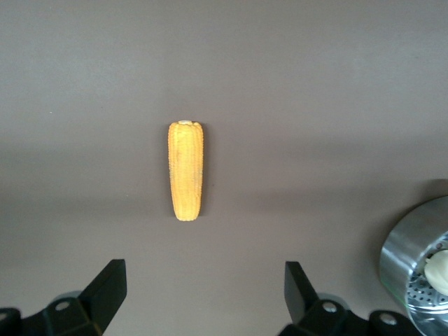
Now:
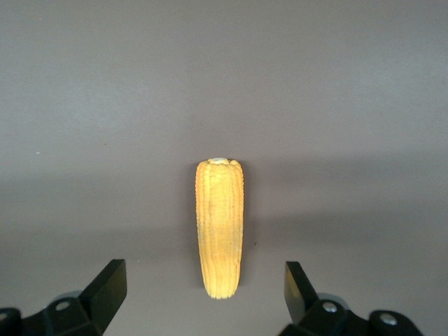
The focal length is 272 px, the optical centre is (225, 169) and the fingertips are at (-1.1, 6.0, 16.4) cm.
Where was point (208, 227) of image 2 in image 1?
[176, 169]
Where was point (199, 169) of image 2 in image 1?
[170, 127]
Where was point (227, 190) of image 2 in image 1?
[190, 143]
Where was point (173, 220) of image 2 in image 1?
[152, 165]
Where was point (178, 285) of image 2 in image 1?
[156, 213]
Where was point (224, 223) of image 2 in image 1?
[187, 166]
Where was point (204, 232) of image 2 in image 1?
[173, 172]
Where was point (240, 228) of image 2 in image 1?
[199, 170]
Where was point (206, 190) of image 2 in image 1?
[174, 142]
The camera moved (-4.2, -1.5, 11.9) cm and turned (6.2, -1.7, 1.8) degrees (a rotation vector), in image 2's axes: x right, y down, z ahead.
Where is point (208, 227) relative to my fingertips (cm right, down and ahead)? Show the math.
Same point in image 1: (176, 169)
Lens distortion: small
Corrected for the turn = (176, 169) rotated by (-6.2, 1.7, -1.8) degrees = (185, 200)
Shift in y = 200 - 227 = -27 px
Pixels from centre = 200 - 169 = 31 px
Depth = (focal length * move down - pixels from centre * move ahead) / shift = (272 * (-1.5) - 31 * 11.9) / (-27) = (-408 - 368.9) / (-27) = -776.9 / (-27) = 28.8 cm
Right of the camera = (x - centre x) * depth / focal length = (208 - 225) * 28.8 / 272 = -1.8 cm
Down from the camera = (y - centre y) * depth / focal length = (227 - 169) * 28.8 / 272 = 6.1 cm
From the fingertips = (right, down, depth) - fingertips = (-1.8, 6.1, 28.8) - (-1.1, 6.0, 16.4) = (-0.7, 0.1, 12.4) cm
Would the fingertips close on that exact spot? no
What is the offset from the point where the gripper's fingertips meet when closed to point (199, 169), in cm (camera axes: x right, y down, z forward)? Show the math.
Same point in image 1: (170, 127)
Lens distortion: small
Corrected for the turn = (170, 127) rotated by (-6.2, 1.7, -1.8) degrees = (178, 158)
Shift in x = 178 - 199 = -21 px
Pixels from centre = 178 - 225 = -47 px
Depth = (focal length * move right - pixels from centre * move ahead) / shift = (272 * (-4.2) - (-47) * 11.9) / (-21) = (-1142.4 - (-559.3)) / (-21) = -583.1 / (-21) = 27.8 cm
Right of the camera = (x - centre x) * depth / focal length = (199 - 225) * 27.8 / 272 = -2.7 cm
Down from the camera = (y - centre y) * depth / focal length = (169 - 169) * 27.8 / 272 = 0.0 cm
From the fingertips = (right, down, depth) - fingertips = (-2.7, 0.0, 27.8) - (-1.1, 6.0, 16.4) = (-1.6, -6.0, 11.4) cm
Would the fingertips close on that exact spot? no
